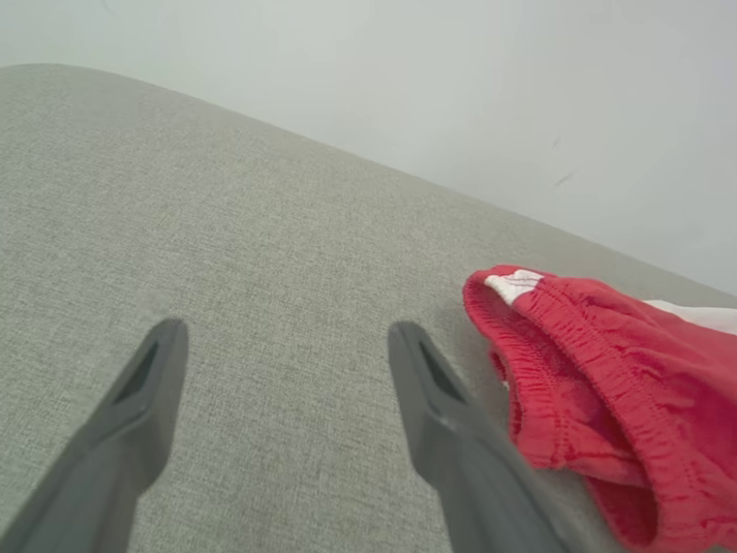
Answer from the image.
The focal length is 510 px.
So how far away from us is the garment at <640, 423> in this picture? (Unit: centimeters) 20.1
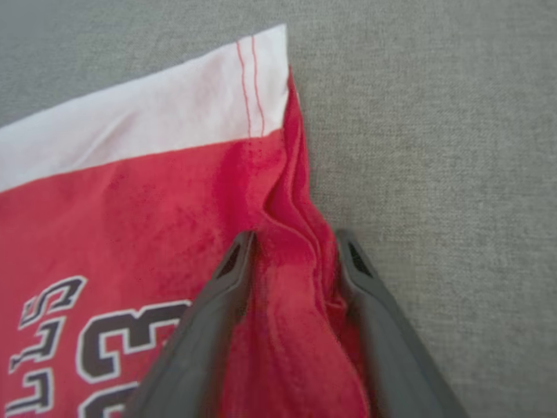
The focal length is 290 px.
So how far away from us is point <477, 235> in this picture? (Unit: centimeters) 8.3
